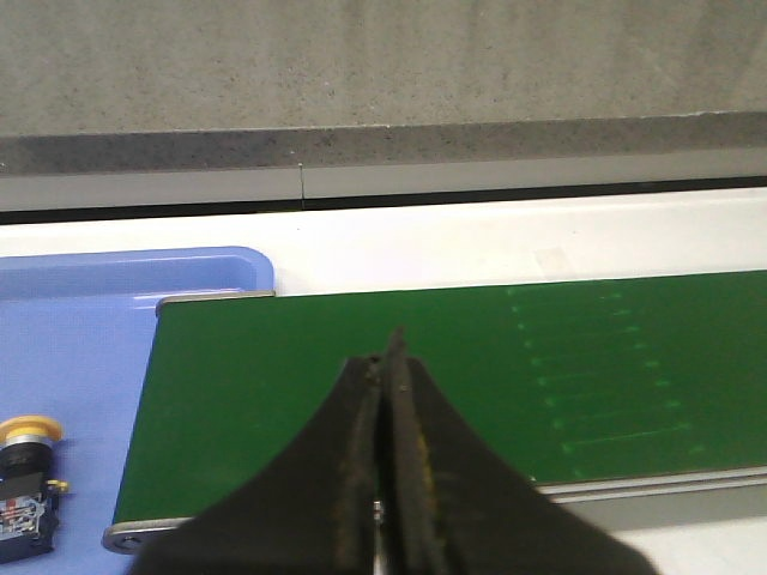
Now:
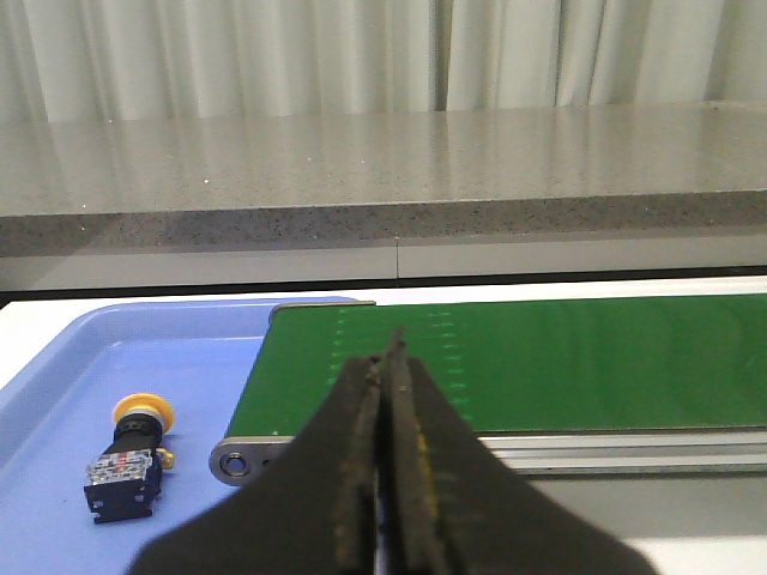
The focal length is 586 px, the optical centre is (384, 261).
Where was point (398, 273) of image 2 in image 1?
[303, 195]
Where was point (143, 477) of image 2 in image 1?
[36, 528]
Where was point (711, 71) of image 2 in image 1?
out of view
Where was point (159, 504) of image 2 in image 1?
[62, 536]
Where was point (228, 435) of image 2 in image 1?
[117, 518]
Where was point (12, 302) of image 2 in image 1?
out of view
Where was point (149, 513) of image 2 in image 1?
[50, 549]
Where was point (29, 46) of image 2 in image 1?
out of view
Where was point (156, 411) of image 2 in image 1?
[41, 433]
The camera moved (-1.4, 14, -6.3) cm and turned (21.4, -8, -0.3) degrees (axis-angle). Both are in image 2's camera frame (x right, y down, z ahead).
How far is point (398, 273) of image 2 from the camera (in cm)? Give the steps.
Match in image 1: (303, 195)
Lens distortion: small
Without the rotation = (303, 195) rotated by (-21.4, 8, 0.3) degrees = (385, 417)
Parallax in y = 417 - 273 = 144 px
Pixels from centre = 417 - 261 = 156 px
Depth = (focal length · move down - pixels from centre · move ahead) / parallax = (586 · 14 - 156 · (-6.3)) / 144 = (8204 - (-982.8)) / 144 = 9186.8 / 144 = 63.8 cm
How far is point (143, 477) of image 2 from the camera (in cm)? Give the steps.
Match in image 1: (36, 528)
Lens distortion: small
Without the rotation = (36, 528) rotated by (-21.4, 8, 0.3) degrees = (57, 821)
Parallax in y = 821 - 477 = 344 px
Pixels from centre = 821 - 261 = 560 px
Depth = (focal length · move down - pixels from centre · move ahead) / parallax = (586 · 14 - 560 · (-6.3)) / 344 = (8204 - (-3528)) / 344 = 11732 / 344 = 34.1 cm
